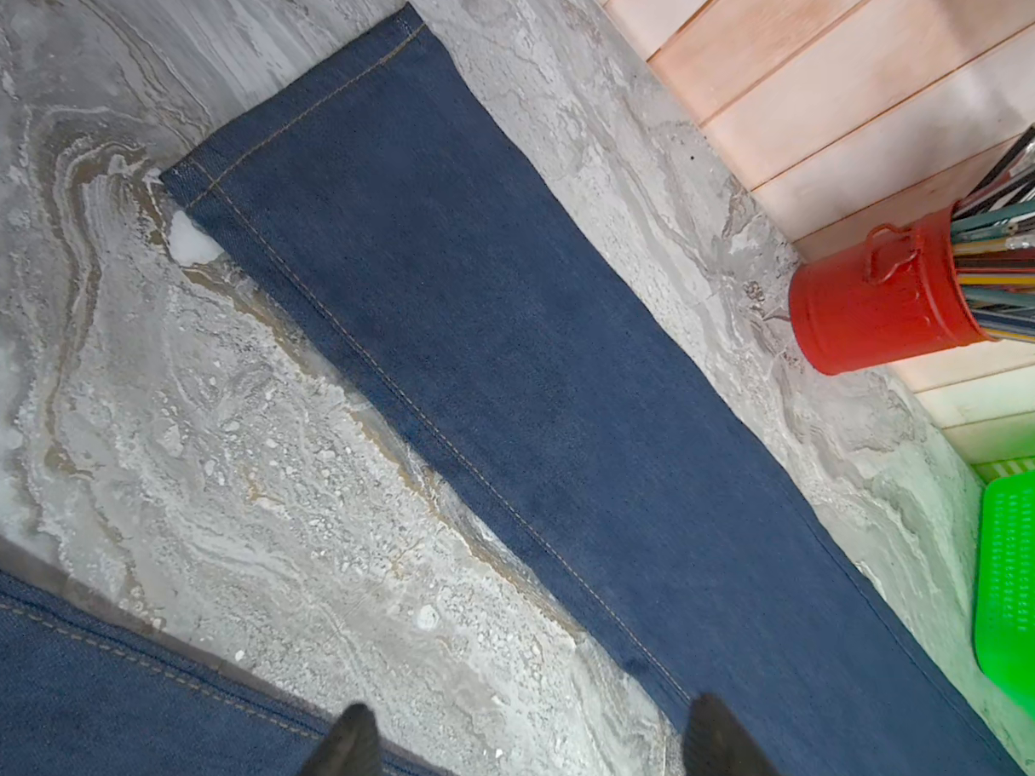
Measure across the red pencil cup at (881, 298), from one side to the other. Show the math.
True span ≈ 8.6 cm
Edges: (867, 238), (896, 359)
Span in the image = √((896 − 867)² + (359 − 238)²) = 124 px
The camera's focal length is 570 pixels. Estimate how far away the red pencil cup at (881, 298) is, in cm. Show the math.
Distance = focal length × true span ÷ span in the image = 570 × 8.6 ÷ 124 = 39.5 cm
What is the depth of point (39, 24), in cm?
21.8
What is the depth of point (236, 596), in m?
0.223
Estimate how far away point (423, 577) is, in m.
0.264
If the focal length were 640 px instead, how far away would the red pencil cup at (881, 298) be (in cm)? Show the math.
Distance = focal length × true span ÷ span in the image = 640 × 8.6 ÷ 124 = 44.4 cm
